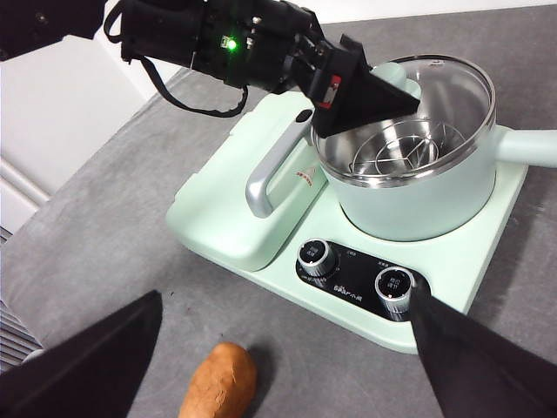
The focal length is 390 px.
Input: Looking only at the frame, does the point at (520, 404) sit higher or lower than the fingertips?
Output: lower
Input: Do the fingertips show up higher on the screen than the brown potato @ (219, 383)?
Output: yes
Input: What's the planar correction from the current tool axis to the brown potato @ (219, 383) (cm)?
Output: left: 6.1 centimeters, then down: 20.9 centimeters
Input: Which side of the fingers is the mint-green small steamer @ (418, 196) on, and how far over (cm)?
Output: right: 10.6 centimeters
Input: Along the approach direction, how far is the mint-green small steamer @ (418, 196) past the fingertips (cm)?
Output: around 19.3 centimeters
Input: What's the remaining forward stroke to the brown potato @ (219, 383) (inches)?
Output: around 6.9 inches
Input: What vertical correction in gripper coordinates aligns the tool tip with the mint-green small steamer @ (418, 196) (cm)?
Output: down: 3.4 centimeters
